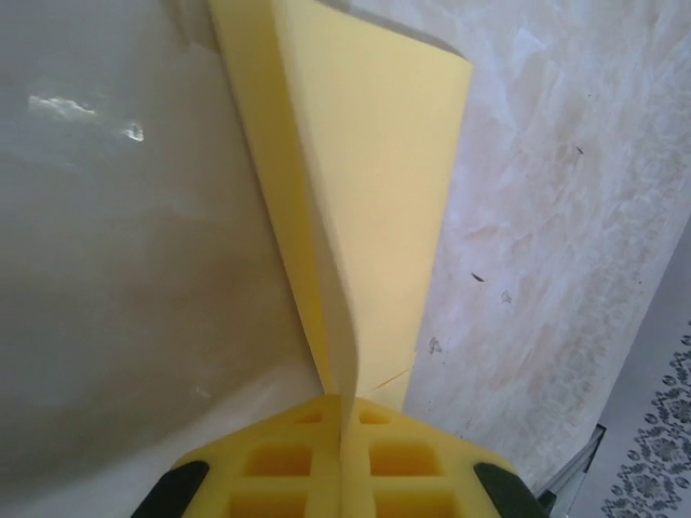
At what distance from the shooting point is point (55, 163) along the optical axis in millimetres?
62

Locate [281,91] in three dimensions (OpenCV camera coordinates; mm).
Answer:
(-11, -32, 80)

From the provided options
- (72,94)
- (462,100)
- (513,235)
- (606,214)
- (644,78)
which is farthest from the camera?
(606,214)

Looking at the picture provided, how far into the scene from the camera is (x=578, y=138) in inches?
7.48

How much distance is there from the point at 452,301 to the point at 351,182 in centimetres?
7.9

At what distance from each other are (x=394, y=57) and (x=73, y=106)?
68 mm

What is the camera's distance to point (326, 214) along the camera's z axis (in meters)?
0.099

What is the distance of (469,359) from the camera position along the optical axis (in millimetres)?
190

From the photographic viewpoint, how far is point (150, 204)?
73mm

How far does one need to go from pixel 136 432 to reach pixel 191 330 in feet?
0.078

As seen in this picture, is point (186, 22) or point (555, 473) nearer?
point (186, 22)

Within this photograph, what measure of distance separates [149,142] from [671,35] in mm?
283

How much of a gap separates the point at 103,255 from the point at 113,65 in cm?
3.0

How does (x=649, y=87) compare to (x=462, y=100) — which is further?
(x=649, y=87)

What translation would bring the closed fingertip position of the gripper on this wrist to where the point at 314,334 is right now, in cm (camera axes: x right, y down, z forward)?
(-0.7, -1.6, 1.7)

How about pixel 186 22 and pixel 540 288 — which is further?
pixel 540 288

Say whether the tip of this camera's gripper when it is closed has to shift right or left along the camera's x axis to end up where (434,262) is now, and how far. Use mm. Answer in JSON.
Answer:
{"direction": "right", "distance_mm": 31}

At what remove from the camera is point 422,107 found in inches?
4.33

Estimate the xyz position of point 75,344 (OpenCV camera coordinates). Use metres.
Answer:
(-0.045, 0.014, 0.073)

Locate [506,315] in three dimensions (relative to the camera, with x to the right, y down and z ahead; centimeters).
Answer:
(8.1, 2.5, 20.3)

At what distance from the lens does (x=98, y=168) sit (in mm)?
66

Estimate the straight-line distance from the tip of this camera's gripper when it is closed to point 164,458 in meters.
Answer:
0.041

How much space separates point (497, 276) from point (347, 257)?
0.097 m

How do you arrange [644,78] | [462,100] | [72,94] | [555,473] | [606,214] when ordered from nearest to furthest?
1. [72,94]
2. [462,100]
3. [644,78]
4. [606,214]
5. [555,473]

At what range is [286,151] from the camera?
0.279 ft

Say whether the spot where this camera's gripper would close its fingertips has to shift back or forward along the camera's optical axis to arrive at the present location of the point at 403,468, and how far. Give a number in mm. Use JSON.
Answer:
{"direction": "back", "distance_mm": 21}

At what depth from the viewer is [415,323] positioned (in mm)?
144
